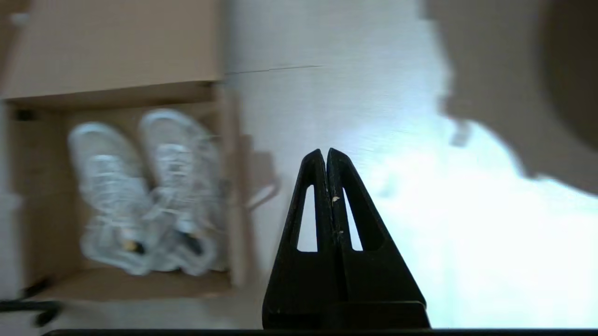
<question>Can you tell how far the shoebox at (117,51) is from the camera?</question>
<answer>It's 46.9 centimeters away.</answer>
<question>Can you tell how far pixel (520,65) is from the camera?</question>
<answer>It's 55.1 centimeters away.</answer>
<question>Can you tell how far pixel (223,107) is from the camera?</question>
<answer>It's 44.3 centimeters away.</answer>
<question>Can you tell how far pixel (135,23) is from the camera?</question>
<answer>It's 48.1 centimeters away.</answer>
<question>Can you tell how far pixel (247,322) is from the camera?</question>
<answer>It's 57.5 centimeters away.</answer>
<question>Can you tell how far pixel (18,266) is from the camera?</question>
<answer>It's 45.6 centimeters away.</answer>
